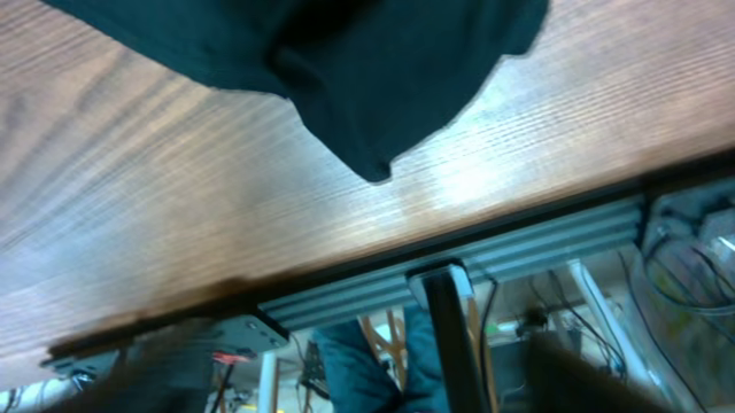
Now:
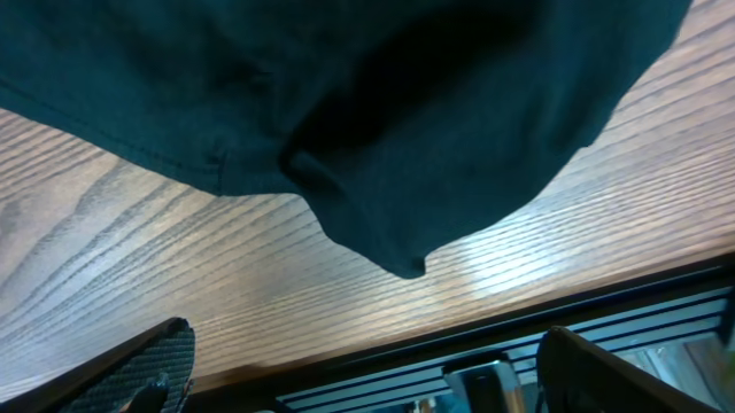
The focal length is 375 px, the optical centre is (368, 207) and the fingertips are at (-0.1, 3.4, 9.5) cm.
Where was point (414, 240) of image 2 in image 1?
[380, 139]
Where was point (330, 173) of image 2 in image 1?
[309, 67]
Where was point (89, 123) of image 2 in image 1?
[103, 10]
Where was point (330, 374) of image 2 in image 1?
[306, 283]
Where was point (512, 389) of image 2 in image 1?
[466, 294]
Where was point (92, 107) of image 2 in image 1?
out of view
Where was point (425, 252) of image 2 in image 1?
[390, 156]
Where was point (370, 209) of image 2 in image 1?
[342, 100]
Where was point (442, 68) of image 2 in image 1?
out of view
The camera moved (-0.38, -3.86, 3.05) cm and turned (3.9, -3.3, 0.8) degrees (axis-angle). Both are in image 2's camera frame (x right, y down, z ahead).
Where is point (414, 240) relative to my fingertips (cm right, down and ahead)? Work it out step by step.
Match in image 1: (380, 139)
Lens distortion: small
Without the rotation = (380, 139) rotated by (-3.9, 3.3, -0.8) degrees = (401, 165)
Disparity in y = 165 − 240 = -75 px
Pixels from centre = 165 − 207 = -42 px
Depth = (focal length × move down − pixels from centre × move ahead) / disparity = (375 × (-3.86) − (-42) × 3.05) / (-75) = (-1447.5 − (-128.1)) / (-75) = -1319.4 / (-75) = 17.6 cm
Right of the camera = (x − centre x) × depth / focal length = (414 − 368) × 17.6 / 375 = 2.2 cm
Down from the camera = (y − centre y) × depth / focal length = (240 − 207) × 17.6 / 375 = 1.5 cm
Offset = (right, down, depth) − fingertips = (2.2, 1.5, 17.6) − (-0.1, 3.4, 9.5) = (2.3, -1.9, 8.1) cm
Is that point where the fingertips would close? no
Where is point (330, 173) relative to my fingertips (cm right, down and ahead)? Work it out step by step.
Match in image 1: (309, 67)
Lens distortion: small
Without the rotation = (309, 67) rotated by (-3.9, 3.3, -0.8) degrees = (330, 97)
Disparity in y = 97 − 173 = -76 px
Pixels from centre = 97 − 207 = -110 px
Depth = (focal length × move down − pixels from centre × move ahead) / disparity = (375 × (-3.86) − (-110) × 3.05) / (-76) = (-1447.5 − (-335.5)) / (-76) = -1112 / (-76) = 14.6 cm
Right of the camera = (x − centre x) × depth / focal length = (330 − 368) × 14.6 / 375 = -1.5 cm
Down from the camera = (y − centre y) × depth / focal length = (173 − 207) × 14.6 / 375 = -1.3 cm
Offset = (right, down, depth) − fingertips = (-1.5, -1.3, 14.6) − (-0.1, 3.4, 9.5) = (-1.4, -4.7, 5.1) cm
Is that point where the fingertips would close? no
